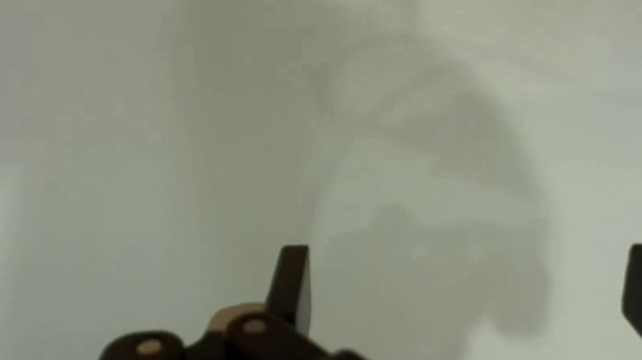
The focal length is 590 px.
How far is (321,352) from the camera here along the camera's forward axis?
0.105m

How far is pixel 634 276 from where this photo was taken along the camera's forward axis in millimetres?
151

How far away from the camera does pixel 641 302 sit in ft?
0.479

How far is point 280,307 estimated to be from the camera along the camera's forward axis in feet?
0.412
